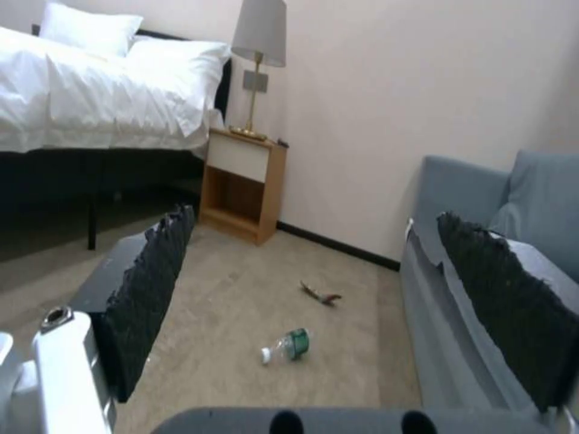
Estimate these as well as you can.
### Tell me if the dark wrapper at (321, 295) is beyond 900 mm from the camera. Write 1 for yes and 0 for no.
1

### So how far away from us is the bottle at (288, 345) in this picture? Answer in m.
0.896

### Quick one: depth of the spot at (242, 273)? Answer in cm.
133.2

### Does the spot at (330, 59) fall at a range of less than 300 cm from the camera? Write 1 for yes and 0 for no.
1

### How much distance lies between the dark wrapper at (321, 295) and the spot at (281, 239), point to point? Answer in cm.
64.2

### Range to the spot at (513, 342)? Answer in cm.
8.6

